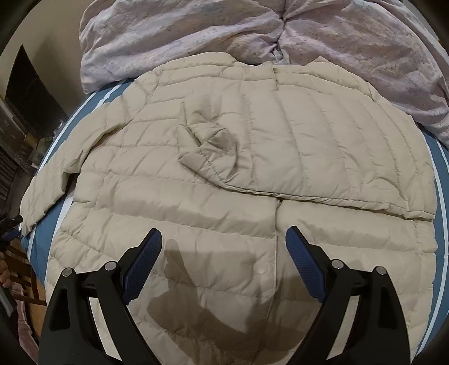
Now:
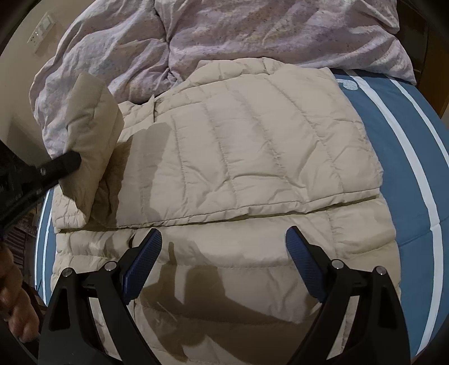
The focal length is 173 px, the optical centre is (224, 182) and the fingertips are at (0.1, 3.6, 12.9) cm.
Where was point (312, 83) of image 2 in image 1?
[410, 127]
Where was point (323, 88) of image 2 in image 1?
[416, 135]
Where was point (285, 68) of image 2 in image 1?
[383, 100]
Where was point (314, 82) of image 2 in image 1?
[411, 127]
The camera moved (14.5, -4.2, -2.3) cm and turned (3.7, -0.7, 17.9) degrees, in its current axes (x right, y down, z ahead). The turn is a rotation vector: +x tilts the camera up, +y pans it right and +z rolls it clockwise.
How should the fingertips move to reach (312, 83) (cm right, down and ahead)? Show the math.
In image 1: (410, 127)
Lens distortion: too large to triangulate
Estimated depth ≈ 15.9 cm
Right of the camera ≈ 10.3 cm
Down from the camera ≈ -11.5 cm
From the fingertips = (right, down, depth) - fingertips = (10.3, -11.5, 15.9) - (0.1, 3.6, 12.9) = (10.2, -15.1, 3.0) cm
Would the fingertips close on that exact spot? no
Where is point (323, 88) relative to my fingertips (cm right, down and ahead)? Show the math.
In image 1: (416, 135)
Lens distortion: too large to triangulate
Estimated depth ≈ 14.9 cm
Right of the camera ≈ 11.0 cm
Down from the camera ≈ -10.5 cm
From the fingertips = (right, down, depth) - fingertips = (11.0, -10.5, 14.9) - (0.1, 3.6, 12.9) = (10.9, -14.1, 2.0) cm
Would the fingertips close on that exact spot? no
